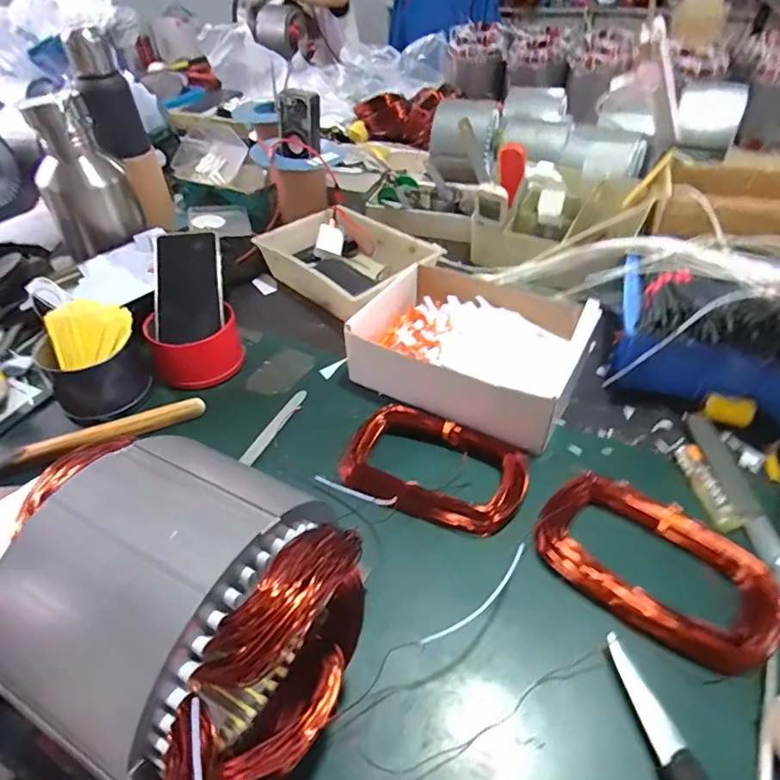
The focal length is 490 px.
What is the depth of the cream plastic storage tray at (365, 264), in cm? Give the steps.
Edges: (253, 238), (443, 252)
Actual size: about 29.1 cm
Size in pixels = sqrt((443 - 253)^2 + (252 - 238)^2) = 191 px
Depth = focal length * actual size / size in pixels = 490 * 29.1 / 191 = 74.7 cm
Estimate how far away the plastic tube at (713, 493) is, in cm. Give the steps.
Edges: (680, 446), (734, 530)
Actual size: about 9.4 cm
Size in pixels = sqrt((734 - 680)^2 + (530 - 446)^2) = 100 px
Depth = focal length * actual size / size in pixels = 490 * 9.4 / 100 = 46.1 cm
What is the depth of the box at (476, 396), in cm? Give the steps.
Edges: (348, 320), (567, 405)
Actual size: about 27.3 cm
Size in pixels = sqrt((567 - 348)^2 + (405 - 320)^2) = 235 px
Depth = focal length * actual size / size in pixels = 490 * 27.3 / 235 = 56.9 cm
